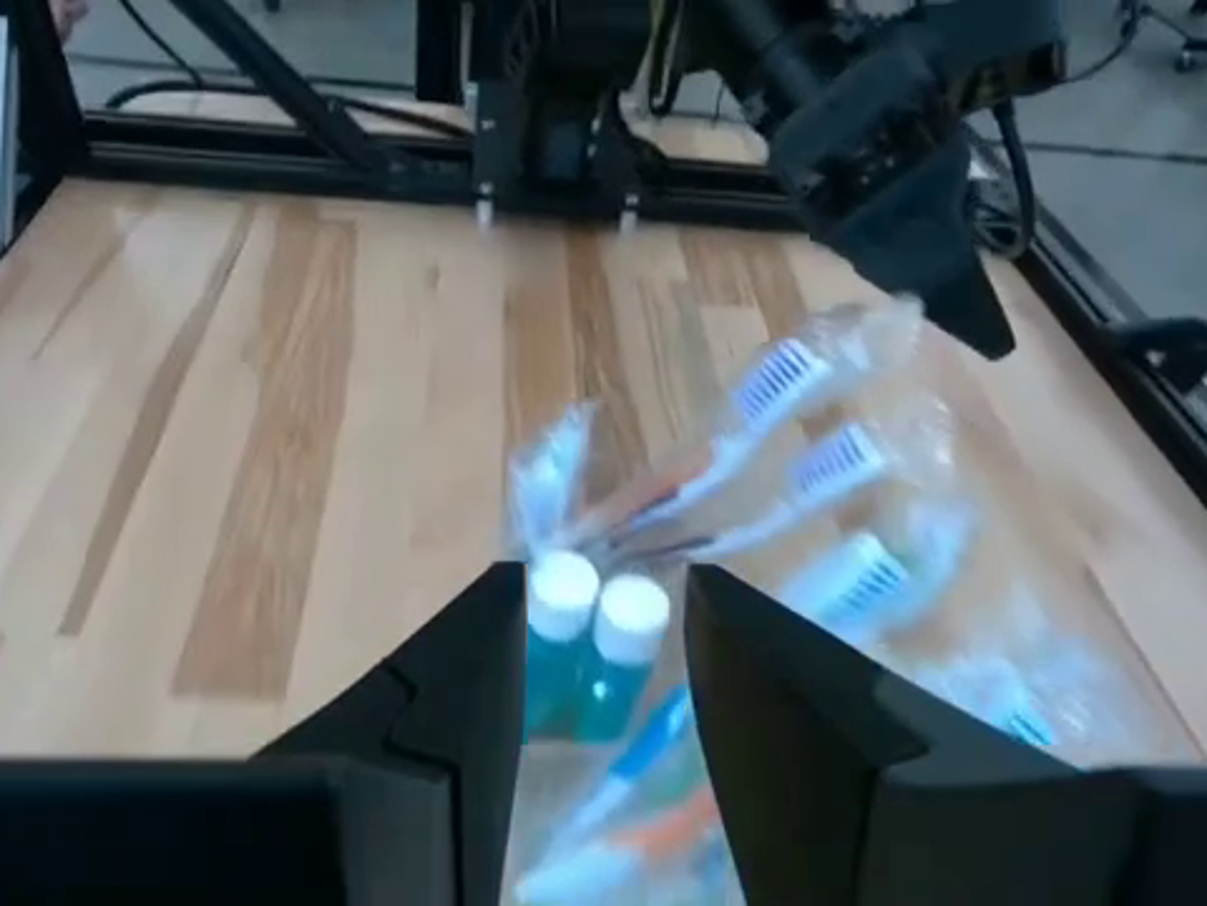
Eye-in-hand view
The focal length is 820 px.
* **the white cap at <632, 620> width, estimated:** 21 millimeters
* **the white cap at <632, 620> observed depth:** 254 millimeters
